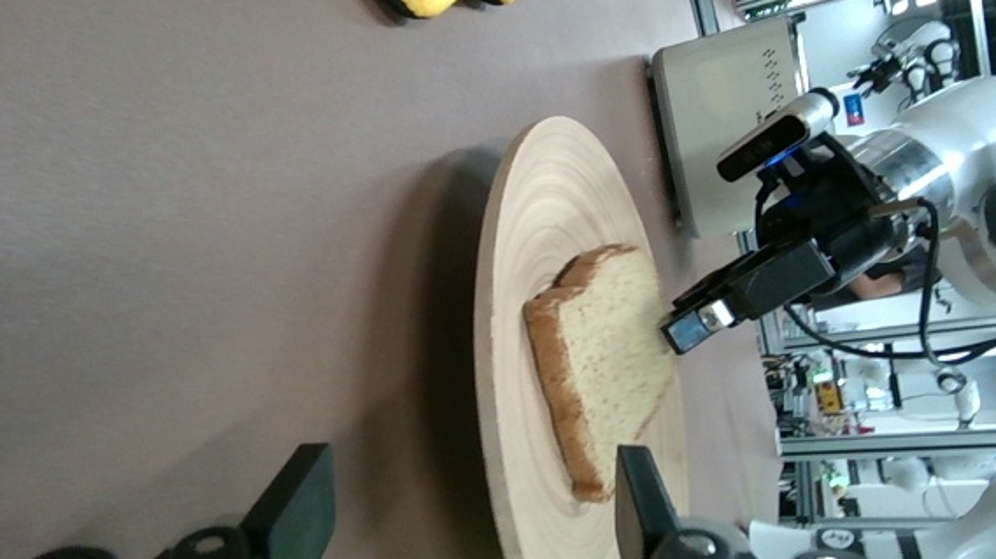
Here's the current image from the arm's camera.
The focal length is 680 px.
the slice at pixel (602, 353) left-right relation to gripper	right
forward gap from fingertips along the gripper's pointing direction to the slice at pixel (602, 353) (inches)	8.3
